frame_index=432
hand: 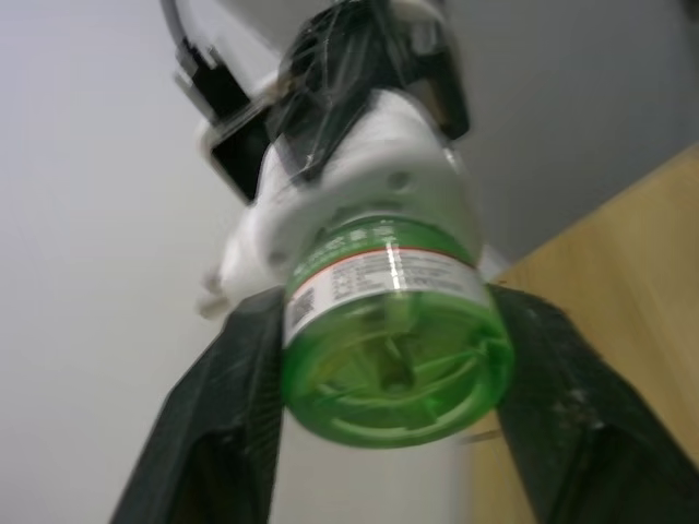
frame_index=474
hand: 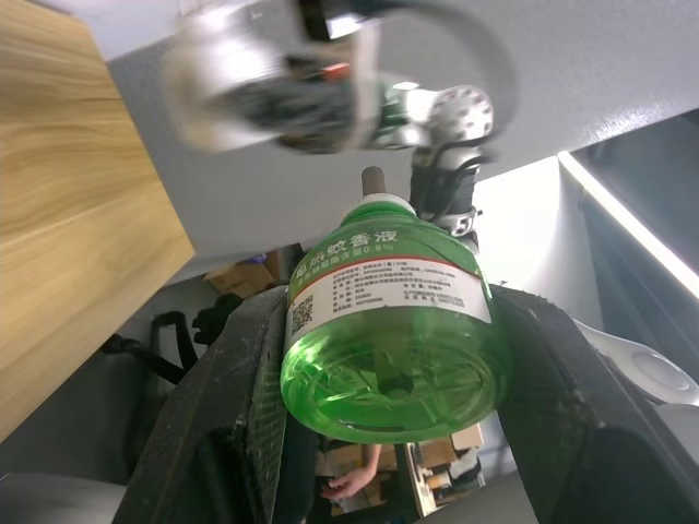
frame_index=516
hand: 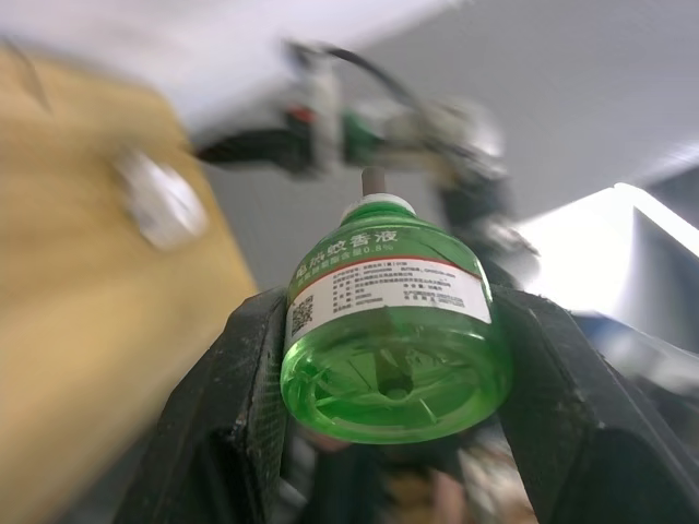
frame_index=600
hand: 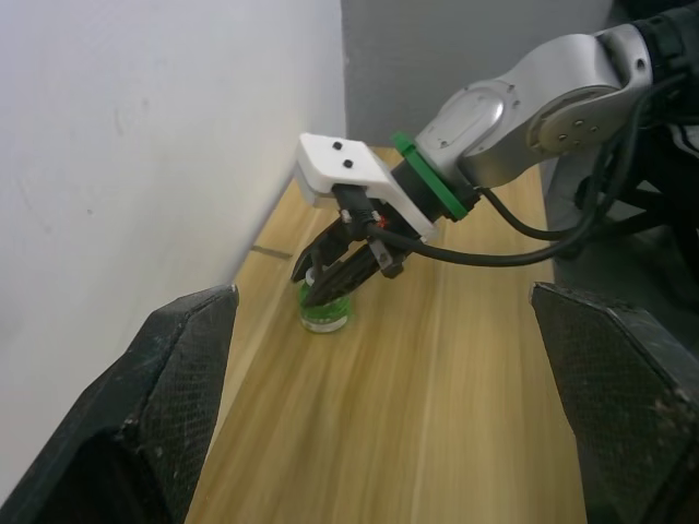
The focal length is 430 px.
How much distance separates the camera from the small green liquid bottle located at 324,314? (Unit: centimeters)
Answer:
roughly 35.2 centimetres
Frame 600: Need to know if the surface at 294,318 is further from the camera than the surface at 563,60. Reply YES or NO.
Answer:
YES
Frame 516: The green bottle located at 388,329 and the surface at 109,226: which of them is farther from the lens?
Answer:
the surface at 109,226
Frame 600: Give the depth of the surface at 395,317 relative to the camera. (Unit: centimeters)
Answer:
roughly 36.8 centimetres
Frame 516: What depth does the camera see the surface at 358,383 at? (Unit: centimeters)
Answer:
roughly 7.8 centimetres
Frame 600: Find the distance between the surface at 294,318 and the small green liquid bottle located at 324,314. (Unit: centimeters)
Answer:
roughly 3.6 centimetres
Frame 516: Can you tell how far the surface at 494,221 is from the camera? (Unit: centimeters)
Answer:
roughly 33.8 centimetres
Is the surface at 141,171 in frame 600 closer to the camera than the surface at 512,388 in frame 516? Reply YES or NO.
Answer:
NO
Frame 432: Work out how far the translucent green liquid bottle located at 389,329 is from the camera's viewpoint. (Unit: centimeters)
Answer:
roughly 7.0 centimetres
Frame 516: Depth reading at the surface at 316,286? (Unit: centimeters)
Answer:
roughly 7.8 centimetres
